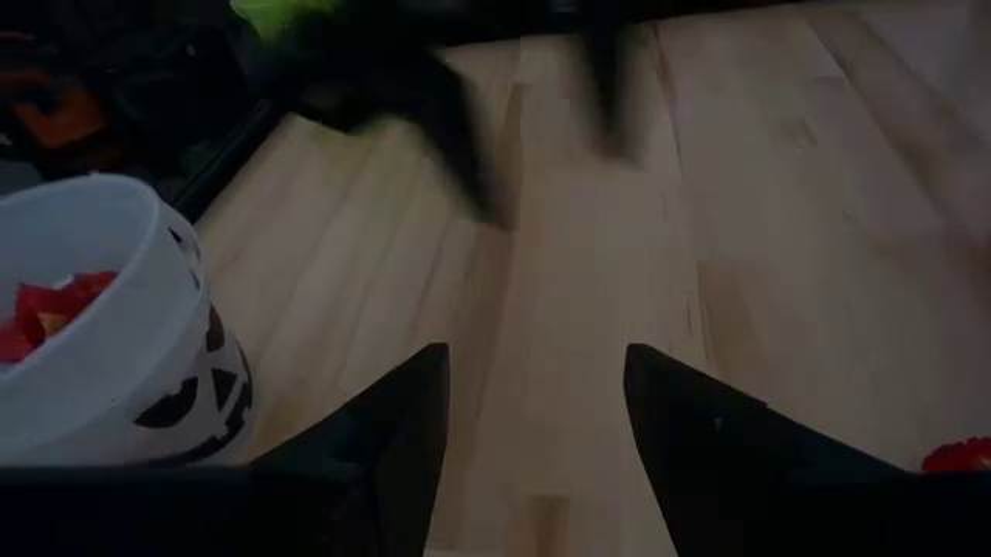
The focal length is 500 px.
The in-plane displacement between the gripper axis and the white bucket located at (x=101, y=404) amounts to 0.15m left and 0.05m down.
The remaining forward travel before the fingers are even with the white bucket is 0.06m.
